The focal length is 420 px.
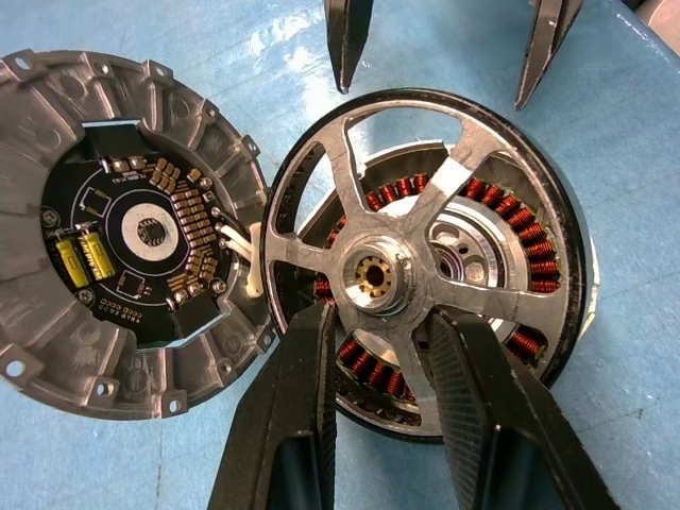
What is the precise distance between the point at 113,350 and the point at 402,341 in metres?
0.07

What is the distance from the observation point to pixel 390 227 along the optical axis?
0.324 ft

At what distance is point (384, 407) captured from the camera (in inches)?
4.62

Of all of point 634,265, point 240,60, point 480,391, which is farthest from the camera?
point 240,60

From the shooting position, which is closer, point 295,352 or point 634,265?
point 295,352

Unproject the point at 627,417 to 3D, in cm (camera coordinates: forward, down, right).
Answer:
(12.7, 4.8, 8.7)

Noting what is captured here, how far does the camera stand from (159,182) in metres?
0.12

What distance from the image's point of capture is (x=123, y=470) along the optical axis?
17.7 cm

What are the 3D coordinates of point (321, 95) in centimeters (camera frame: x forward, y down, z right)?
(20.6, -8.0, -0.9)

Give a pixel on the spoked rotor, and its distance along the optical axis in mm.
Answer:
[351,181], 109 mm

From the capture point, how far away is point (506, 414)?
0.205 feet

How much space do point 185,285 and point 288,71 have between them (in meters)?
0.15

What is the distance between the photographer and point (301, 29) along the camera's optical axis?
228 mm

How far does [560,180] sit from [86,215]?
11.3 centimetres

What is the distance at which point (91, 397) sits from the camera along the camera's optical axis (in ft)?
0.29

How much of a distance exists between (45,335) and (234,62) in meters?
0.19

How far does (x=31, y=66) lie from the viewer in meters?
0.09

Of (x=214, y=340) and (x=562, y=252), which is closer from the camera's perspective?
(x=562, y=252)
